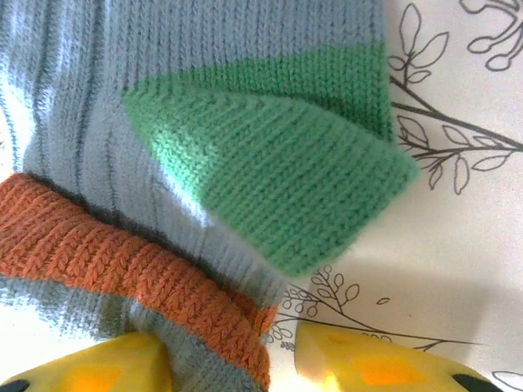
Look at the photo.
Q: Is the separation between the bundled sock located at (99, 282) and the tool tip below 92 millimetres?
A: yes
